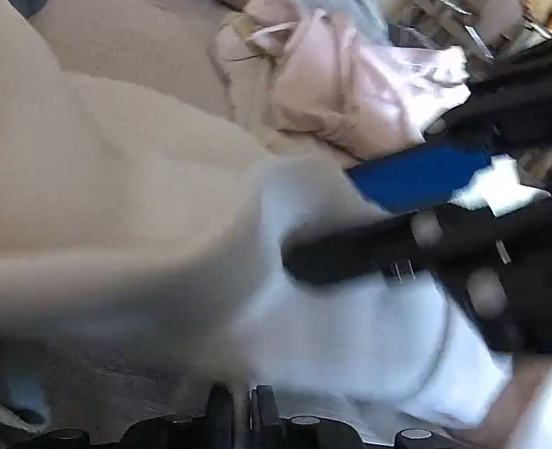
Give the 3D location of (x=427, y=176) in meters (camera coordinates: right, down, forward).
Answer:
(0.044, -0.015, 0.145)

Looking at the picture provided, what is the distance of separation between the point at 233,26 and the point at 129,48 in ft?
0.256

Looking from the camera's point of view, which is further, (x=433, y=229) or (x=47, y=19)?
(x=47, y=19)

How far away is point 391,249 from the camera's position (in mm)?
119

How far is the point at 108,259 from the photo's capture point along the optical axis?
0.099 meters

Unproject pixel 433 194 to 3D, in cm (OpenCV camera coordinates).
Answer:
(4.7, -1.0, 14.8)

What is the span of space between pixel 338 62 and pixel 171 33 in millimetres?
137

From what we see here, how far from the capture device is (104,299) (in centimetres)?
9.9

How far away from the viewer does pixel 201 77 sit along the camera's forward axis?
1.113ft

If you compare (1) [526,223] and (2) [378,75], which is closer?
(1) [526,223]

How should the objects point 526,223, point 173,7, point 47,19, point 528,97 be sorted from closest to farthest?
point 526,223 → point 528,97 → point 47,19 → point 173,7

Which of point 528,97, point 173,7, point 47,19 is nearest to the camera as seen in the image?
point 528,97

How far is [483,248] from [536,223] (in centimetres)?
1.2

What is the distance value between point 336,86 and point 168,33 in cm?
14.6

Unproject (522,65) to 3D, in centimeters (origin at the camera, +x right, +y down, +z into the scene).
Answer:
(7.6, -5.0, 14.0)

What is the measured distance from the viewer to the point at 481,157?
13.7 centimetres

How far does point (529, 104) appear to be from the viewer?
125 mm

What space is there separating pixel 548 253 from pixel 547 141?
6.1 cm

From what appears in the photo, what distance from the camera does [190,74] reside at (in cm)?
33.8

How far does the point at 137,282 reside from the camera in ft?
0.332

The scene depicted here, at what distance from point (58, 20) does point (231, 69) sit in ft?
0.412

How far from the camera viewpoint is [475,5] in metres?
2.406
